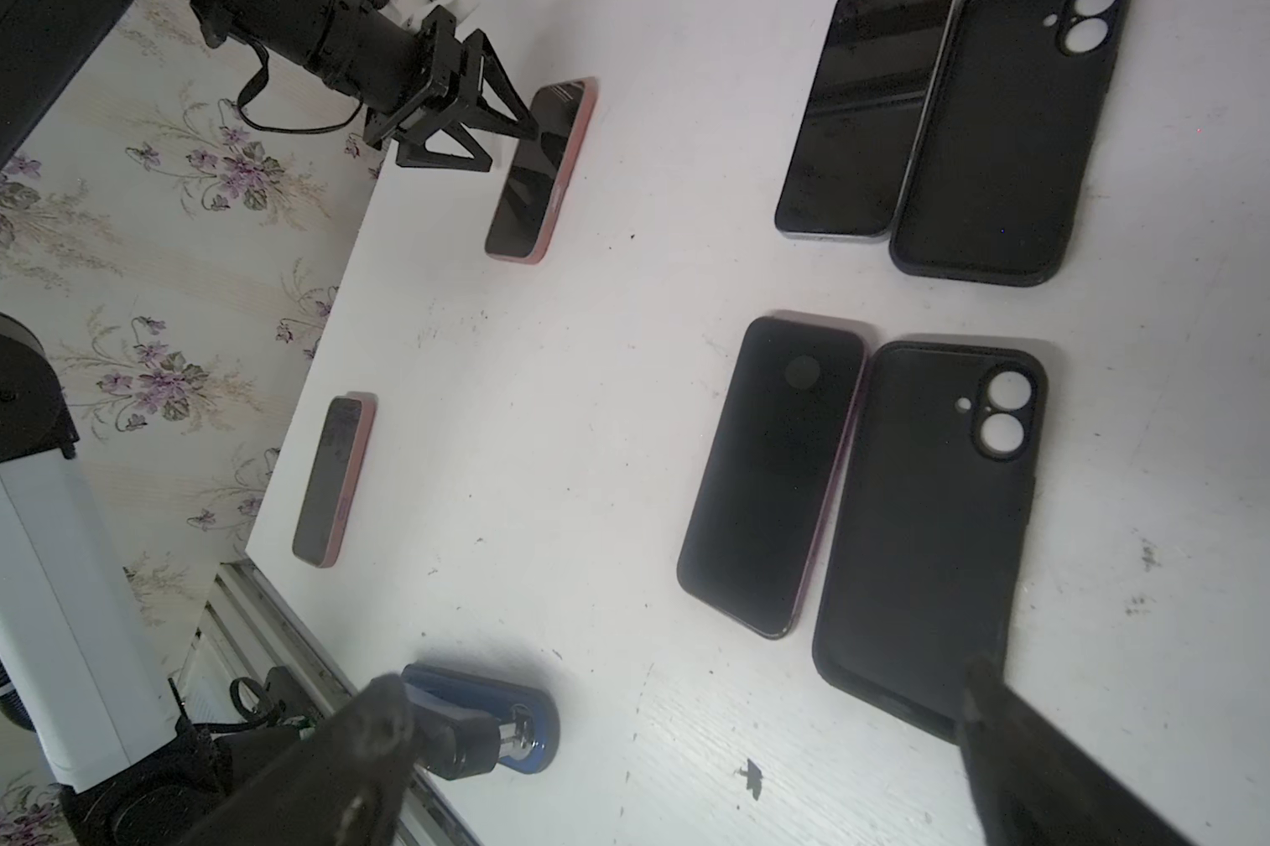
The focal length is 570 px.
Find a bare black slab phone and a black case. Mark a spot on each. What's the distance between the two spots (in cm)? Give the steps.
Bare black slab phone: at (794, 381), depth ~ 29.5 cm
Black case: at (1017, 96), depth ~ 27.0 cm
Gap in the image plane ~ 16.4 cm
Depth gap = 29.5 - 27.0 = 2.5 cm
Total distance = sqrt(gap in the image plane**2 + depth gap**2) = sqrt(16.4**2 + 2.5**2) = 16.6 cm
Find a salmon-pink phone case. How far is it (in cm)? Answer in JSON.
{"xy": [346, 427], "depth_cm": 54.6}
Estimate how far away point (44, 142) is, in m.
0.515
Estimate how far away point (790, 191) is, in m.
0.327
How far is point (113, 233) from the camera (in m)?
0.558
